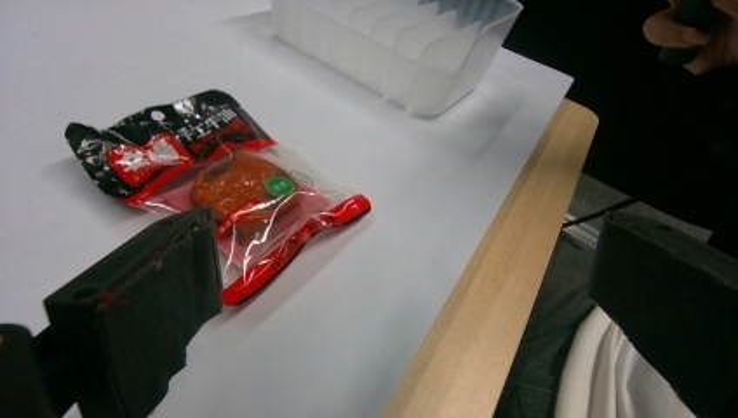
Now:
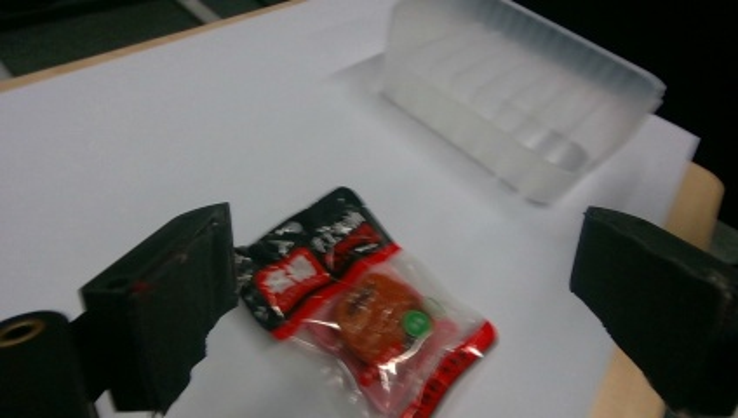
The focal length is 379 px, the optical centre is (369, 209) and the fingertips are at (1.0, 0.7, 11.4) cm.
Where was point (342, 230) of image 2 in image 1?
[212, 124]
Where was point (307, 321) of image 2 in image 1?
[164, 195]
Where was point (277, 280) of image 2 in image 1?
[133, 159]
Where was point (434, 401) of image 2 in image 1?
[294, 252]
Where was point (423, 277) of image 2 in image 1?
[295, 160]
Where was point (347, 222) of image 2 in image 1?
[217, 116]
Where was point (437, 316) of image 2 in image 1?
[304, 184]
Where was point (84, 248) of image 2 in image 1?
out of view
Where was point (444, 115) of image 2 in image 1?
[328, 41]
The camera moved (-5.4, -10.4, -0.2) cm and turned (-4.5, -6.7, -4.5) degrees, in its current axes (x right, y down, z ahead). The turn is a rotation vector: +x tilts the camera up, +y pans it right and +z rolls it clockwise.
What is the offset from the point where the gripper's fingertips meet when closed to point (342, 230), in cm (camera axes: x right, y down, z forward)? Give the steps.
Match in image 1: (212, 124)
Lens distortion: small
Corrected for the turn = (212, 124) rotated by (4.5, 6.7, 4.5) degrees = (267, 86)
Parallax in y = 86 - 230 = -144 px
Pixels from centre = 86 - 209 = -123 px
Depth = (focal length · move down - pixels from centre · move ahead) / parallax = (379 · (-10.4) - (-123) · (-0.2)) / (-144) = (-3941.6 - 24.6) / (-144) = -3966.2 / (-144) = 27.5 cm
Right of the camera = (x - centre x) · depth / focal length = (342 - 369) · 27.5 / 379 = -2.0 cm
Down from the camera = (y - centre y) · depth / focal length = (230 - 209) · 27.5 / 379 = 1.5 cm
From the fingertips = (right, down, depth) - fingertips = (-2.0, 1.5, 27.5) - (1.0, 0.7, 11.4) = (-3.0, 0.8, 16.1) cm
Between the fingers? no
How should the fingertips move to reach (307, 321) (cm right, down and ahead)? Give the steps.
Match in image 1: (164, 195)
Lens distortion: small
Corrected for the turn = (164, 195) rotated by (4.5, 6.7, 4.5) degrees = (220, 153)
Parallax in y = 153 - 321 = -168 px
Pixels from centre = 153 - 209 = -56 px
Depth = (focal length · move down - pixels from centre · move ahead) / parallax = (379 · (-10.4) - (-56) · (-0.2)) / (-168) = (-3941.6 - 11.2) / (-168) = -3952.8 / (-168) = 23.5 cm
Right of the camera = (x - centre x) · depth / focal length = (307 - 369) · 23.5 / 379 = -3.8 cm
Down from the camera = (y - centre y) · depth / focal length = (321 - 209) · 23.5 / 379 = 6.9 cm
From the fingertips = (right, down, depth) - fingertips = (-3.8, 6.9, 23.5) - (1.0, 0.7, 11.4) = (-4.8, 6.2, 12.1) cm
Between the fingers? no
